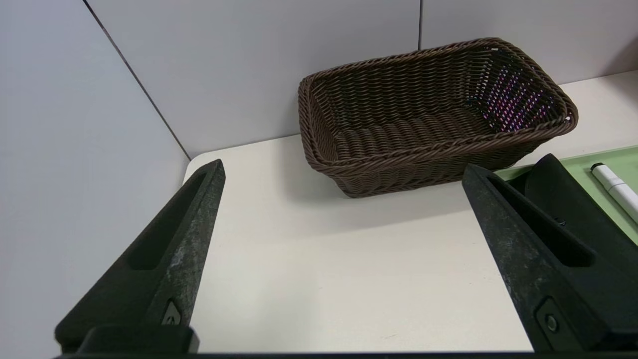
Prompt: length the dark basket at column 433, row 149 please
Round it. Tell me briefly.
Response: 30 centimeters.

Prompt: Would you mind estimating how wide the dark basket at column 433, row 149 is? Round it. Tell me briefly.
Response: 19 centimeters wide.

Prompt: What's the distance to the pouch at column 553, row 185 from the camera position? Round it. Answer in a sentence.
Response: I'd say 35 centimeters.

